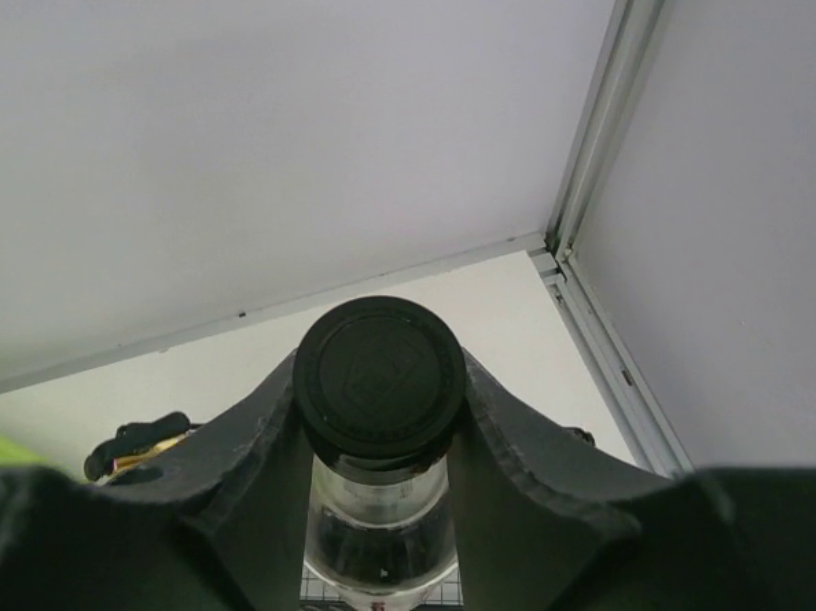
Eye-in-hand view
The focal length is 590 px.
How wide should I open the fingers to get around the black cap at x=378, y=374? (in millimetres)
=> 29
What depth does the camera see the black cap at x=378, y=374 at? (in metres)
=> 0.101
